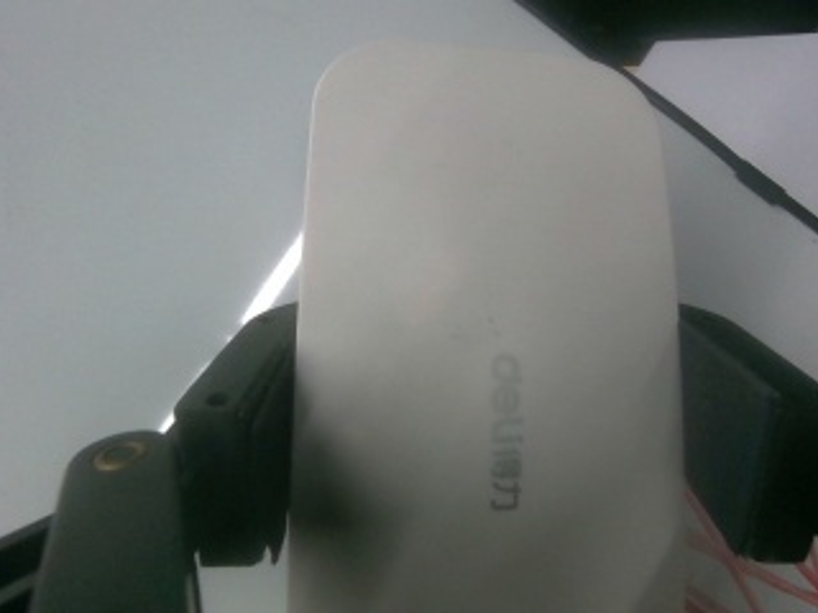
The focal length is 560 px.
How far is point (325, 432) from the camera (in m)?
0.081
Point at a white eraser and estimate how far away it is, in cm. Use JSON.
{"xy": [486, 491], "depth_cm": 8.2}
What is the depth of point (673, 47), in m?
0.371
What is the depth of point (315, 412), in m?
0.081
